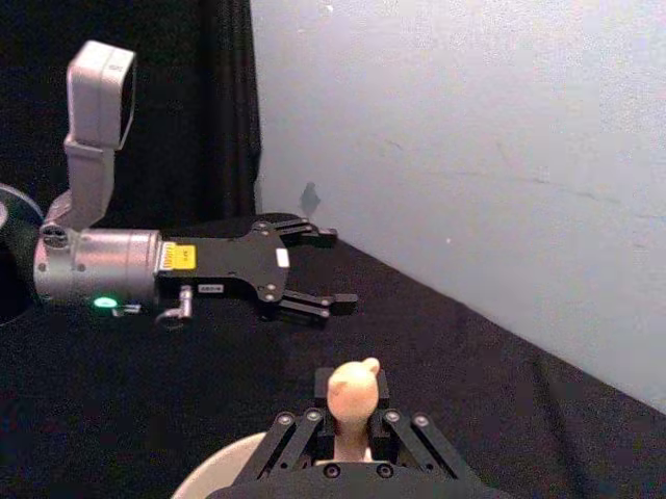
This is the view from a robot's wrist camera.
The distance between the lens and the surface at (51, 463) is 29.8 cm.
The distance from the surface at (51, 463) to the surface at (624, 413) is 47.6 cm.
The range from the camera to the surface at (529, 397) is 38.3 cm.
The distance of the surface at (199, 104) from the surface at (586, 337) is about 81.3 cm.
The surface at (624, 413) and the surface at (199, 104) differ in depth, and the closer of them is the surface at (624, 413).
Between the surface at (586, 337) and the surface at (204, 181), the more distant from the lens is the surface at (204, 181).
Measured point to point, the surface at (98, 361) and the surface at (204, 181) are 58.8 cm apart.
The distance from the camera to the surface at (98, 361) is 40.5 cm.
